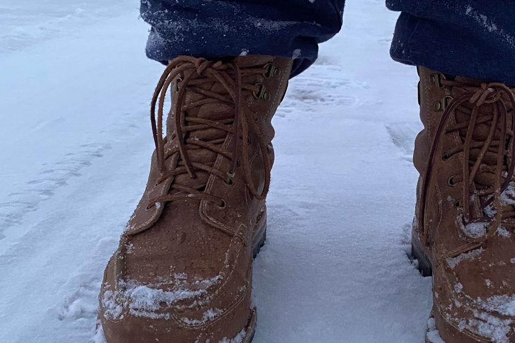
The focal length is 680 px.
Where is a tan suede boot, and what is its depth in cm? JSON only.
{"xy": [494, 254], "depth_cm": 51.0}
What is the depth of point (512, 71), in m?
0.54
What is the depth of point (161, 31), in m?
0.56
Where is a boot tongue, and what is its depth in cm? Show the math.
Location: (201, 131)
Edges: (187, 191), (214, 78)
Apparent size = sqrt((214 - 187)**2 + (191 - 78)**2) = 116 px
Physical size ~ 9.4 cm
Depth = focal length * physical size / apparent size = 680 * 9.4 / 116 = 55.1 cm
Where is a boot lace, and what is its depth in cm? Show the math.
Location: (480, 156)
Edges: (474, 248), (478, 83)
Apparent size = sqrt((478 - 474)**2 + (248 - 83)**2) = 165 px
Physical size ~ 13.2 cm
Depth = focal length * physical size / apparent size = 680 * 13.2 / 165 = 54.4 cm
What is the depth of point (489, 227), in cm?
52.1
